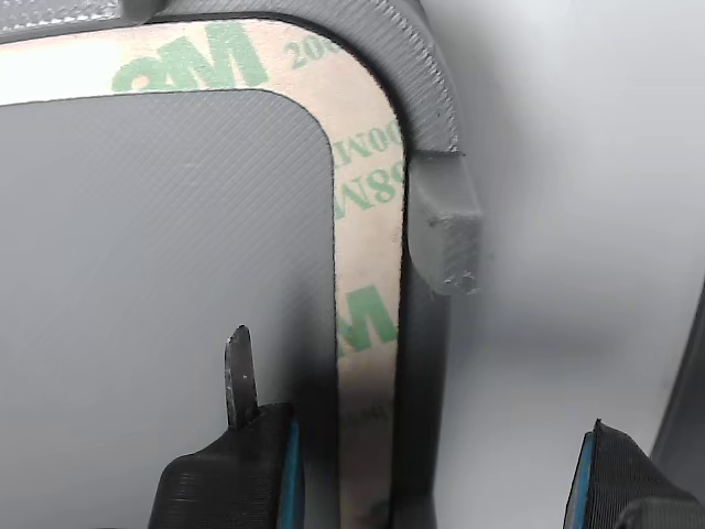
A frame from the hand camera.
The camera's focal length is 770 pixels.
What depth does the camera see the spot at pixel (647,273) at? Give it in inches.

7.3 in.

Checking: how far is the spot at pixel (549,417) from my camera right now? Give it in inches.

8.3 in.

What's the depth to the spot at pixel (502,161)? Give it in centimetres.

16.8 cm.

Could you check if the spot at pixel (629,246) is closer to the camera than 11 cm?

Nope.

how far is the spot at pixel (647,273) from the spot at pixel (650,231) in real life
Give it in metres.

0.012 m.

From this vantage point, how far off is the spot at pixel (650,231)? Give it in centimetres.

17.9 cm.

